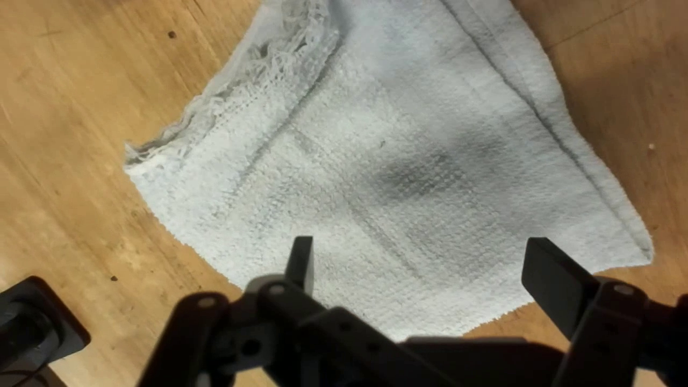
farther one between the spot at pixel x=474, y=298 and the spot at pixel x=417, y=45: The spot at pixel x=474, y=298.
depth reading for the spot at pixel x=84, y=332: 344 mm.
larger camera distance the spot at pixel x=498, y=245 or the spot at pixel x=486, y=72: The spot at pixel x=498, y=245.
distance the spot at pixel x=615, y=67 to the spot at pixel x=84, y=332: 427 mm.
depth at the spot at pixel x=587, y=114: 192 mm.
